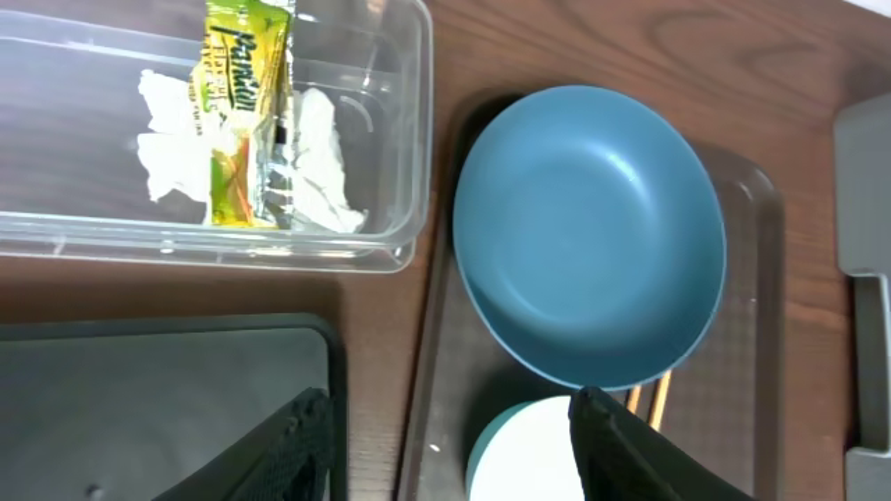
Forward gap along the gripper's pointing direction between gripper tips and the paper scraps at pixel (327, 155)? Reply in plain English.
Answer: About 20.1 centimeters.
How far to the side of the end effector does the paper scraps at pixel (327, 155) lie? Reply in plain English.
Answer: 7.3 centimeters left, more or less.
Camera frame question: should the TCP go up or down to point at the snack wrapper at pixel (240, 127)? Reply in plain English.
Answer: Up, in its own frame.
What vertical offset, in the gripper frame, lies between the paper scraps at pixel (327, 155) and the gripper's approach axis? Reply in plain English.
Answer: Approximately 0.4 centimeters up.
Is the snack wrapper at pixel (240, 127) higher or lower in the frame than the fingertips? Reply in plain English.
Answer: In the frame, the snack wrapper at pixel (240, 127) appears higher than the fingertips.
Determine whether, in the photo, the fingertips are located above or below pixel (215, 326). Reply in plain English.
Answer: In the photo, the fingertips are below pixel (215, 326).
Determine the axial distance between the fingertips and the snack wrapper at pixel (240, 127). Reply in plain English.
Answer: Something like 17.7 centimeters.
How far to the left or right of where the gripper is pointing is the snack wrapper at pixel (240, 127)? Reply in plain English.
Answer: That's 11.2 centimeters left.
